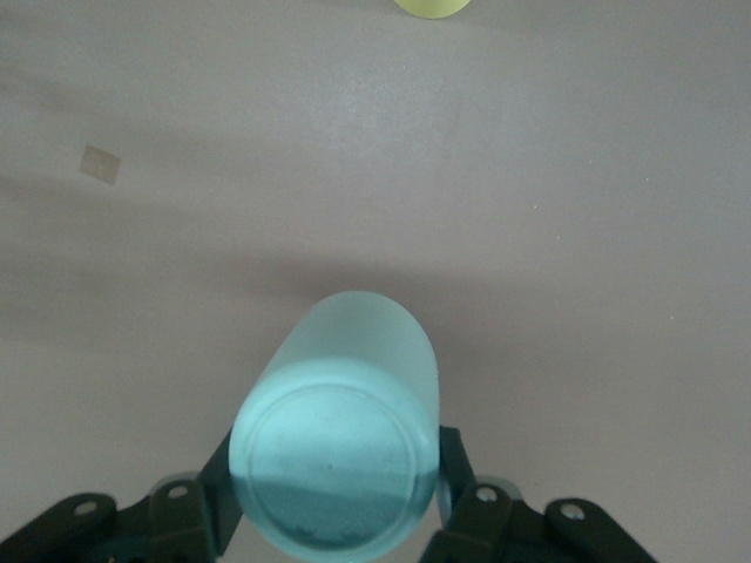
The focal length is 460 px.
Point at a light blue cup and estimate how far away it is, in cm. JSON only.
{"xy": [335, 439], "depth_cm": 11.2}
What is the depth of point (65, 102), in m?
0.354
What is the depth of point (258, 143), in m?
0.358
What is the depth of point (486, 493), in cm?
11.2
